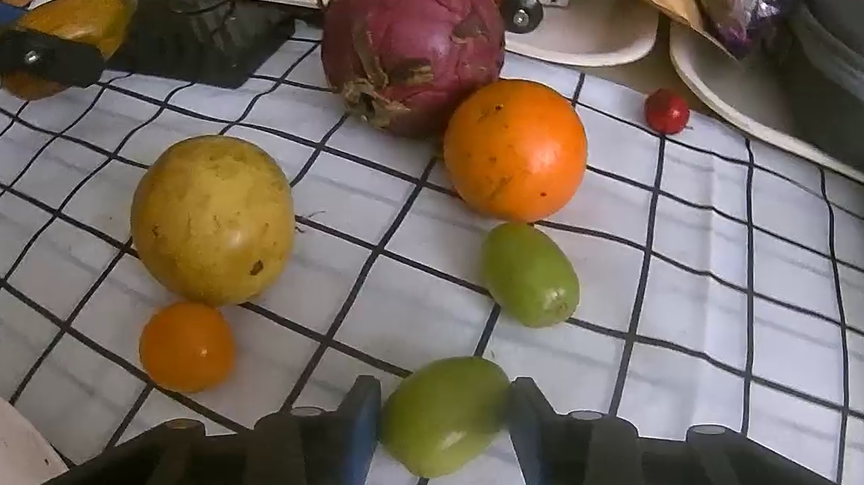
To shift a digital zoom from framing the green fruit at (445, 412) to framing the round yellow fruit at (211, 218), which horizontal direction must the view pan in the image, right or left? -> left
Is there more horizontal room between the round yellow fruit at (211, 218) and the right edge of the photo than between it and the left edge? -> yes
